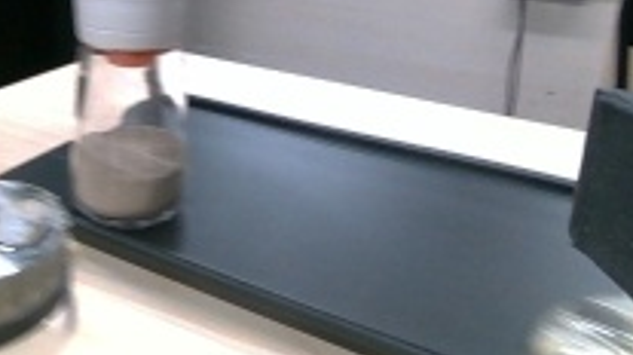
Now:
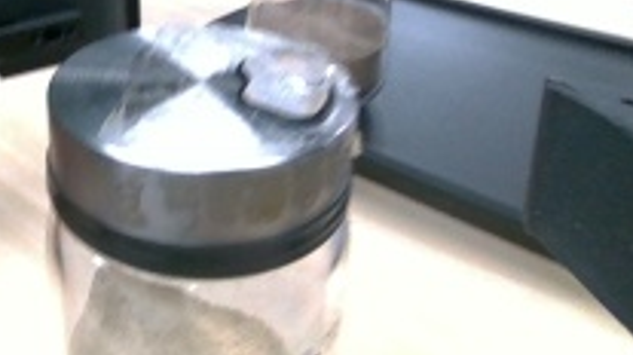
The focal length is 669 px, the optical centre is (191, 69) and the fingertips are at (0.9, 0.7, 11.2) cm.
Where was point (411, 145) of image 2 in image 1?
[205, 245]
